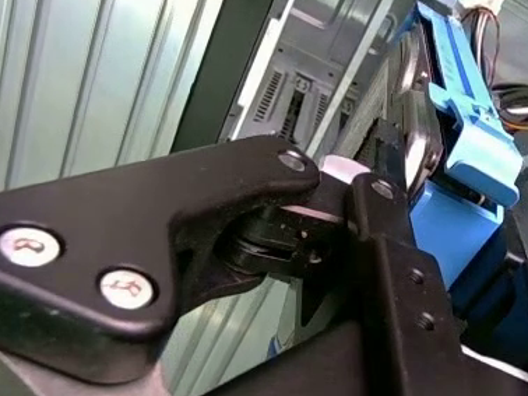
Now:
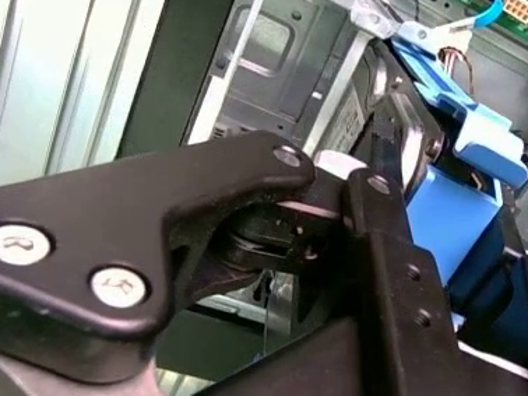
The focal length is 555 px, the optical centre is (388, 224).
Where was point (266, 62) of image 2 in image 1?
[320, 15]
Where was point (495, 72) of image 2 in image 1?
[525, 31]
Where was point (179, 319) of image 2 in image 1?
hidden
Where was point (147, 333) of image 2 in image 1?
on the gripper
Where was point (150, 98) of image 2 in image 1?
[223, 34]
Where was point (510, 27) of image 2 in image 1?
out of view
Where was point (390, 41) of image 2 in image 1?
out of view
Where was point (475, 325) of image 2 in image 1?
moved
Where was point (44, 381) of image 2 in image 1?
on the gripper
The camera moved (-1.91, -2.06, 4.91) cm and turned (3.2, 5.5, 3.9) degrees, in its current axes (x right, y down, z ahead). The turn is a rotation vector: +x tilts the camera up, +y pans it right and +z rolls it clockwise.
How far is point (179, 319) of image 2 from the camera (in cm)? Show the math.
In image 1: hidden, so can't triangulate
Depth by eye ≈ 23.4 cm
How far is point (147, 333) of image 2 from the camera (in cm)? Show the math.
In image 1: it moves with the camera, so can't triangulate
Depth by eye ≈ 6.4 cm
